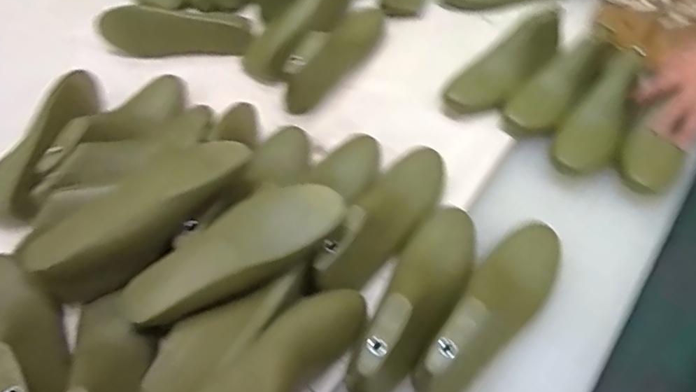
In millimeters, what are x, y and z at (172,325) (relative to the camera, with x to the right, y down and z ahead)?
(-188, 139, 572)

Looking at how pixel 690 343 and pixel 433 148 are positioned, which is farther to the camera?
pixel 433 148

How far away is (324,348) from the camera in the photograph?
0.557 meters

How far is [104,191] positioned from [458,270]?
0.415 metres

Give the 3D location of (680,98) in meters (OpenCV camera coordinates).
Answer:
(0.446, -0.131, 0.685)

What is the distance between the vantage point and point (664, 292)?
0.621m

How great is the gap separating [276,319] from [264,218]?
107mm

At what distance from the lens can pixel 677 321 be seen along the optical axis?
599mm

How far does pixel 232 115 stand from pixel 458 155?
31.8 cm

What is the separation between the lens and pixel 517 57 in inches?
30.59

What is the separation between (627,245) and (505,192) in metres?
0.159

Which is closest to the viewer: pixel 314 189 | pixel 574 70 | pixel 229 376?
pixel 229 376

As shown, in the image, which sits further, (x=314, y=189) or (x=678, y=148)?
(x=678, y=148)

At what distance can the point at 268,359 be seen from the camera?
0.507 metres

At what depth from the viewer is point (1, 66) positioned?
95.4cm

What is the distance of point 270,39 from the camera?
877 mm

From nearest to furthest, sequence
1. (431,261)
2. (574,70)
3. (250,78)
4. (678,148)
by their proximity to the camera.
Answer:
(431,261), (678,148), (574,70), (250,78)

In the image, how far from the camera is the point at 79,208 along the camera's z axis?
582 mm

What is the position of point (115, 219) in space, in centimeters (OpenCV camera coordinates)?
(-24.7, 2.5, 57.0)

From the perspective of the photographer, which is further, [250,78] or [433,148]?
[250,78]

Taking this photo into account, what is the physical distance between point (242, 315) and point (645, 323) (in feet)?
1.527

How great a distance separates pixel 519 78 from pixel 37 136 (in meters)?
0.687

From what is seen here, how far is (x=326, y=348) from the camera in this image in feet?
1.839
